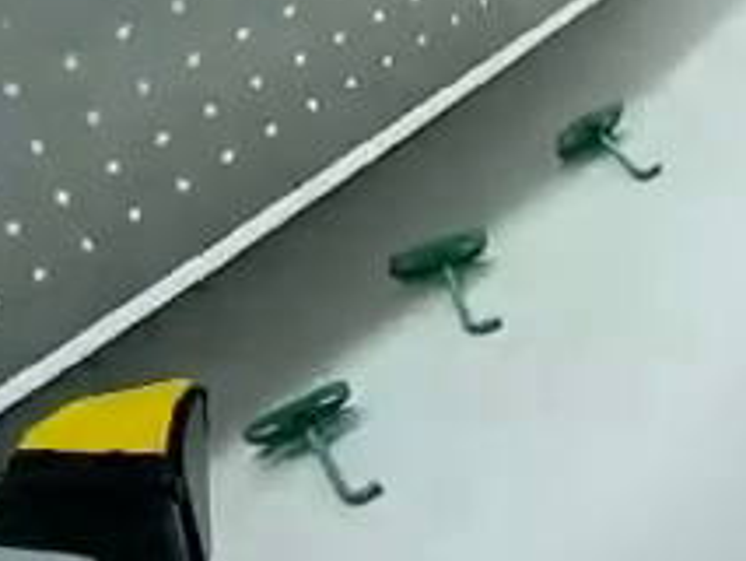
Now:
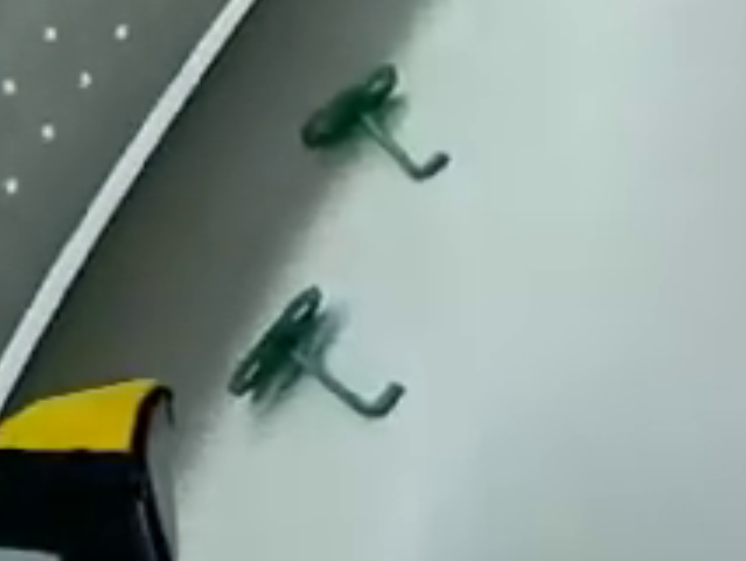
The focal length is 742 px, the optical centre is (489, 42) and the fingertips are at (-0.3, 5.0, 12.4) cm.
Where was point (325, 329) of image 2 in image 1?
[342, 423]
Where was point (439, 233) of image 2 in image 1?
[475, 383]
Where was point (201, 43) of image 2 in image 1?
[325, 171]
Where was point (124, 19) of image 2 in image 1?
[272, 119]
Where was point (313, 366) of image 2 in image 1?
[320, 448]
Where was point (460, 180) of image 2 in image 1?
[509, 346]
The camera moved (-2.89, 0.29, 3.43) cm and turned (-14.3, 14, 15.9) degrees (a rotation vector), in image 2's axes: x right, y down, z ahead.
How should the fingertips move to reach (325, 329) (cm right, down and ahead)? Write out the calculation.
Same point in image 1: (342, 423)
Lens distortion: too large to triangulate
Estimated depth ≈ 22.7 cm
Right of the camera ≈ -5.4 cm
Down from the camera ≈ 9.4 cm
From the fingertips = (right, down, depth) − fingertips = (-5.4, 9.4, 22.7) − (-0.3, 5.0, 12.4) = (-5.1, 4.4, 10.3) cm
Would the fingertips close on that exact spot? no
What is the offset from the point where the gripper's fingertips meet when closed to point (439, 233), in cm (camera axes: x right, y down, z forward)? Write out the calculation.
Same point in image 1: (475, 383)
Lens distortion: too large to triangulate
Estimated depth ≈ 24.6 cm
Right of the camera ≈ -1.7 cm
Down from the camera ≈ 6.5 cm
From the fingertips = (right, down, depth) − fingertips = (-1.7, 6.5, 24.6) − (-0.3, 5.0, 12.4) = (-1.4, 1.5, 12.2) cm
Would the fingertips close on that exact spot? no
